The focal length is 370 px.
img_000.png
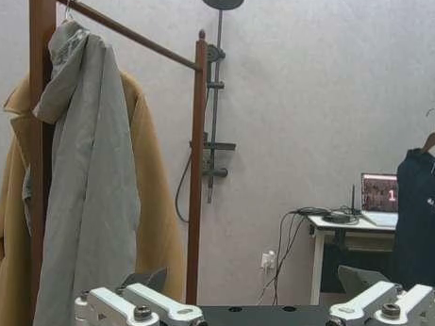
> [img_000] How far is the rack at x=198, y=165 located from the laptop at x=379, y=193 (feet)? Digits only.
4.0
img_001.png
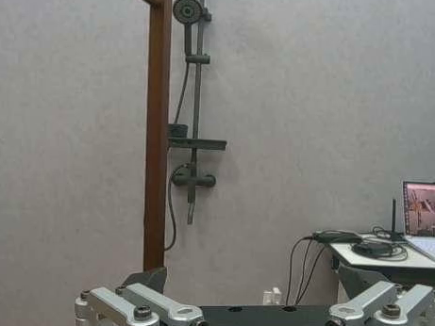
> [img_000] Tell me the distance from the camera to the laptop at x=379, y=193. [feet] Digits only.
7.0
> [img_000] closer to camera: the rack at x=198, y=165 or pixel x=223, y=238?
rack at x=198, y=165
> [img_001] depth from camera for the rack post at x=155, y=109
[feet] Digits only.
2.8
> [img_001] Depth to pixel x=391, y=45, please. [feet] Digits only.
5.5
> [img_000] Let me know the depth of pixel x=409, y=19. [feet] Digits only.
7.5
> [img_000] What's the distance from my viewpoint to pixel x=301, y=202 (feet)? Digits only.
7.7
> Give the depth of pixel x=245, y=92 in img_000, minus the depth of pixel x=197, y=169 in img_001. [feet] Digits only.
2.1
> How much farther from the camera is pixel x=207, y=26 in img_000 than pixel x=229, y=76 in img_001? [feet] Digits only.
2.1
